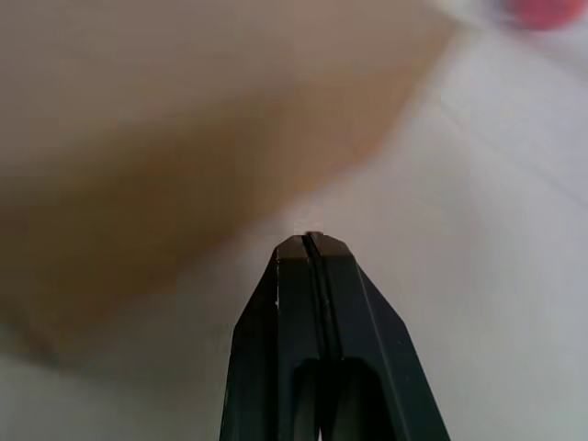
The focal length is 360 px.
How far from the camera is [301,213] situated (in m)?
0.126

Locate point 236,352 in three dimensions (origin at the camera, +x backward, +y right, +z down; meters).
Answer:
(-0.059, -0.009, 0.022)

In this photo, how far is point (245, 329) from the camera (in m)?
0.062

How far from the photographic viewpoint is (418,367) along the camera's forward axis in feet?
0.191

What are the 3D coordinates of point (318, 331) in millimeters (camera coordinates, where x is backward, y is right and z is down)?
(-59, 5, 19)

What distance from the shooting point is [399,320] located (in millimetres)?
65

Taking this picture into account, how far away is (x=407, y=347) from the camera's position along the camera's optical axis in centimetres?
6.1

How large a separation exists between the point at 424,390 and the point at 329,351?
1.6cm

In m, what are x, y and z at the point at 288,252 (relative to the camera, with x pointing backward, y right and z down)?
(-0.077, 0.000, 0.007)

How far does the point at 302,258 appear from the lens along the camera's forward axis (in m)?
0.074

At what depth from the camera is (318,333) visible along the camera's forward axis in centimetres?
5.9

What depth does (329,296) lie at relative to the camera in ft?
0.212

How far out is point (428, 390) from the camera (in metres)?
0.056
